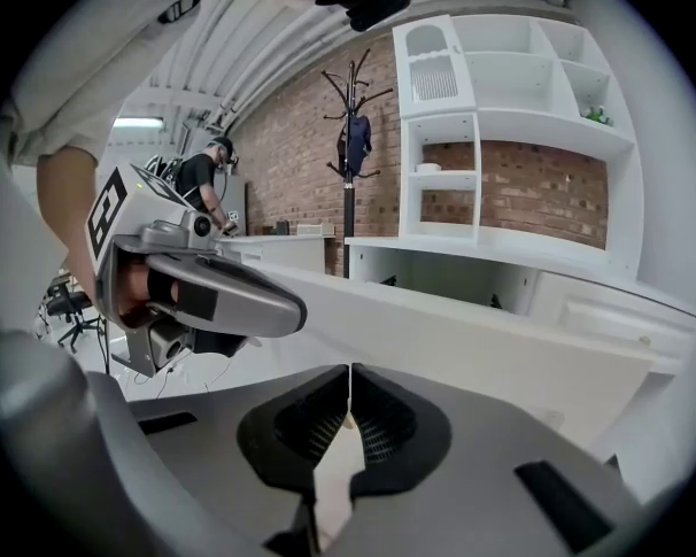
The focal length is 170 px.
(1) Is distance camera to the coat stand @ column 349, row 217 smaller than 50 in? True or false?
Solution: true
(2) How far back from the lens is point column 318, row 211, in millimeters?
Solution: 1367 mm
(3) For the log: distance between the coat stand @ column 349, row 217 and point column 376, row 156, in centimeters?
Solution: 53.8 cm
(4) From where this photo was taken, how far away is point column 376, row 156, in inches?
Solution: 38.7 in
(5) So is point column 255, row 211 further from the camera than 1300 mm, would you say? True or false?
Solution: true
